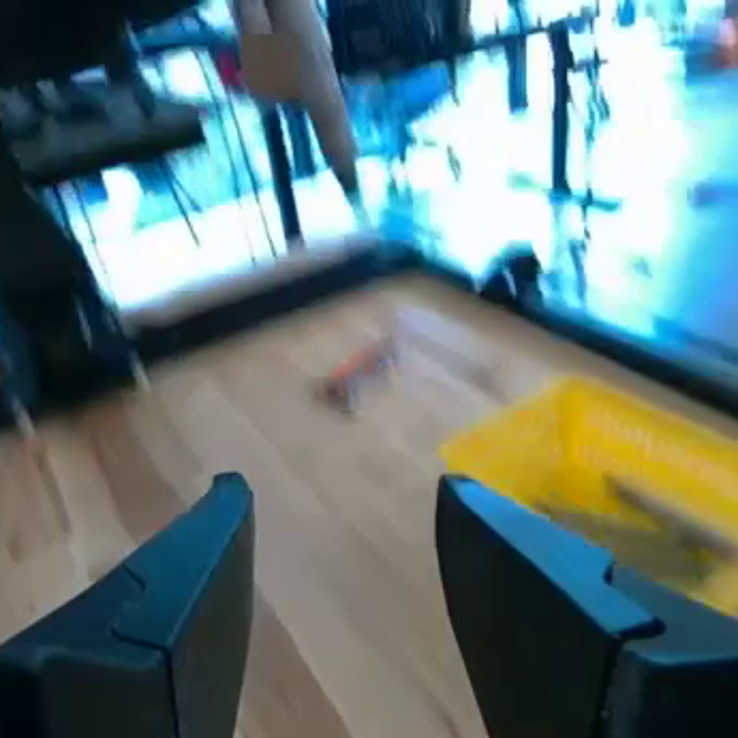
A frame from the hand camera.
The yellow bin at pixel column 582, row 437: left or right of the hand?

right

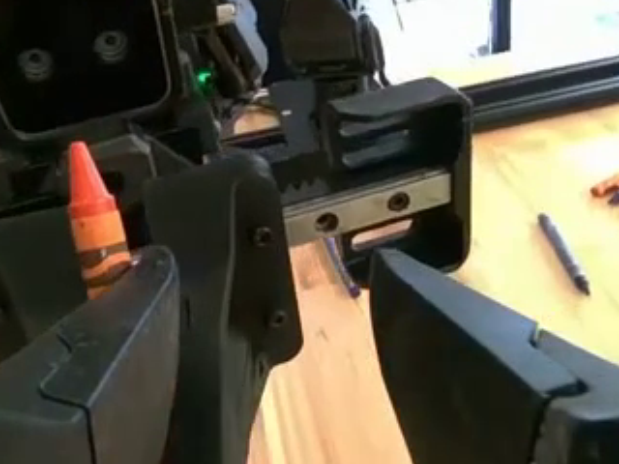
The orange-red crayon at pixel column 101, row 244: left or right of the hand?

left

